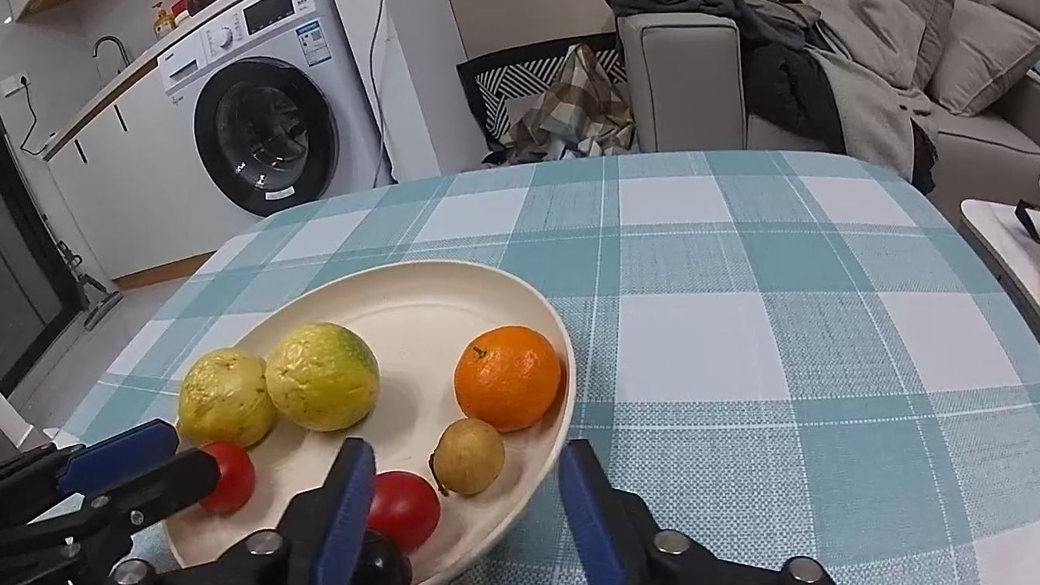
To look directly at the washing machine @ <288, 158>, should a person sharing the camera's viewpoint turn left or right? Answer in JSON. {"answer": "left"}
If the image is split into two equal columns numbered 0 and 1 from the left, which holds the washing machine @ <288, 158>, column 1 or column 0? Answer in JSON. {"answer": "column 0"}
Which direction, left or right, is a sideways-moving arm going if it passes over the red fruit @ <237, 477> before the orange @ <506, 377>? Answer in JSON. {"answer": "right"}
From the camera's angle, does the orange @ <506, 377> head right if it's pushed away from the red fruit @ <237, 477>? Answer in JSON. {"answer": "yes"}
